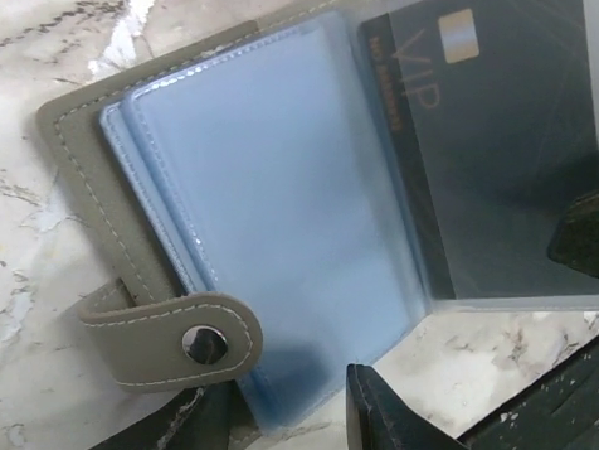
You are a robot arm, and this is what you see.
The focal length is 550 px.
The axial distance from the jaws to the black card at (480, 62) is 4.5 centimetres.
The side-to-side move that centers the gripper on the black card is 4.6 centimetres to the right.
